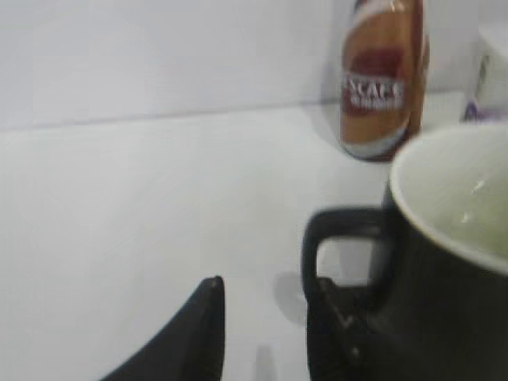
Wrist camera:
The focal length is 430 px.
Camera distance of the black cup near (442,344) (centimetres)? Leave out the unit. 15.5
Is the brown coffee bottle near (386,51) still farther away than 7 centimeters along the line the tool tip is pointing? yes
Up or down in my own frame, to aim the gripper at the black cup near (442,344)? down
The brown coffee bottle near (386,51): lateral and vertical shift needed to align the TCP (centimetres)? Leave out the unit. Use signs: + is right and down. +7.7, -6.3
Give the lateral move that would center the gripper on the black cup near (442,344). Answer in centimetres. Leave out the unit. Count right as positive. +6.4
